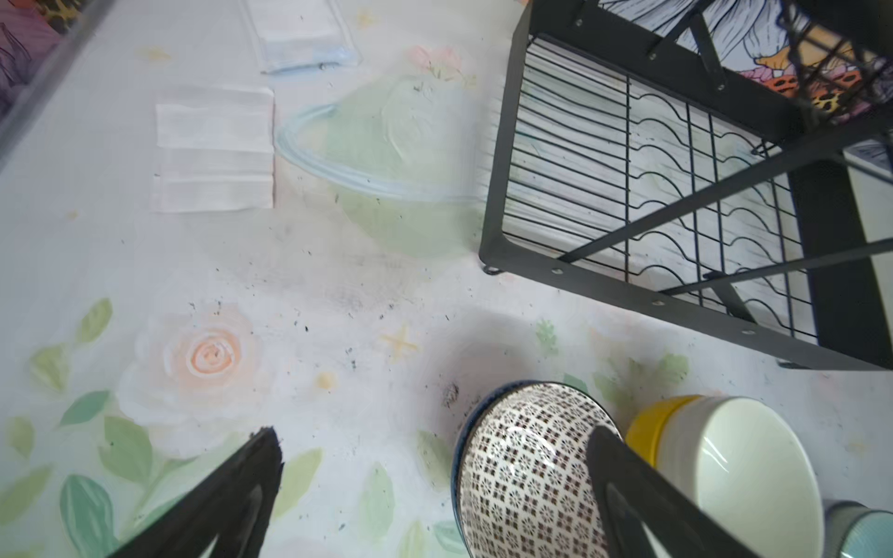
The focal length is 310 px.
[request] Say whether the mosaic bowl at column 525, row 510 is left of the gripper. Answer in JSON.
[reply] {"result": false}
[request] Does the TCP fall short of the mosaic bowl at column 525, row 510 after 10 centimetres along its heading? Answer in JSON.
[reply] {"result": false}
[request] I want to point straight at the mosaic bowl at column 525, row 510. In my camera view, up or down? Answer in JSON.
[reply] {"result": "down"}
